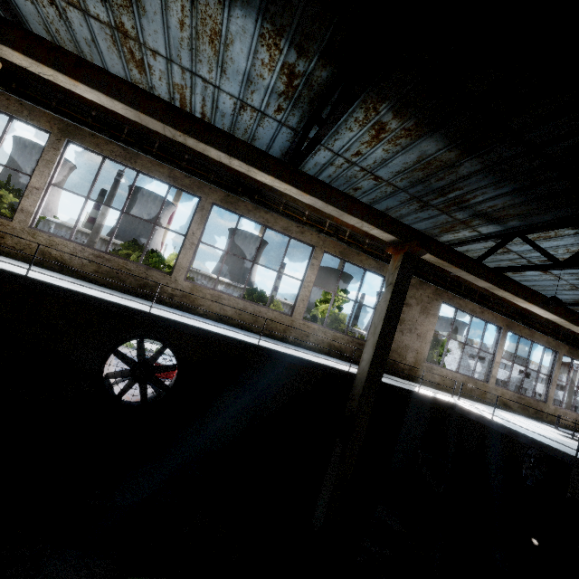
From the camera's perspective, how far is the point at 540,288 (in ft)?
40.5

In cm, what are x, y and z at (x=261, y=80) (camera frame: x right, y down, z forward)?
(-62, -454, 628)

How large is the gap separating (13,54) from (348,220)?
7.34m

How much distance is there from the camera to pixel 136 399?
29.0ft

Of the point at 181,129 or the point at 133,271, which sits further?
the point at 133,271

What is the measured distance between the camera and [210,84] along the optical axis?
6895mm

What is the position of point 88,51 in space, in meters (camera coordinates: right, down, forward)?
(-4.95, -5.86, 7.11)

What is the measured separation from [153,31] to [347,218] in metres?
5.72

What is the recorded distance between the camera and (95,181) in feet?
26.9

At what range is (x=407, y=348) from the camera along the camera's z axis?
11508 mm

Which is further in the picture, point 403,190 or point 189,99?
point 403,190

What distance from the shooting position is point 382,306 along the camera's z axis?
25.5 ft

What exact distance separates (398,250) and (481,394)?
9.27 metres

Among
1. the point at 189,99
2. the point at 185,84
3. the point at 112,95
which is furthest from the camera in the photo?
the point at 189,99

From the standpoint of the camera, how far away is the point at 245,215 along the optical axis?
31.0 ft

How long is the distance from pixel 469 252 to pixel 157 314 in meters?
11.2

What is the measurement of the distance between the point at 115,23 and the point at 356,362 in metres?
11.3

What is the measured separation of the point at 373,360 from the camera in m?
7.44

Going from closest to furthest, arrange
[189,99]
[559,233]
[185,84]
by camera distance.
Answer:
1. [185,84]
2. [189,99]
3. [559,233]

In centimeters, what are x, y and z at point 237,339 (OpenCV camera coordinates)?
(-124, 120, 692)

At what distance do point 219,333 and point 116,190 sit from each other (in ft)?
31.3

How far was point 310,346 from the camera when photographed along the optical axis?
10.2 metres
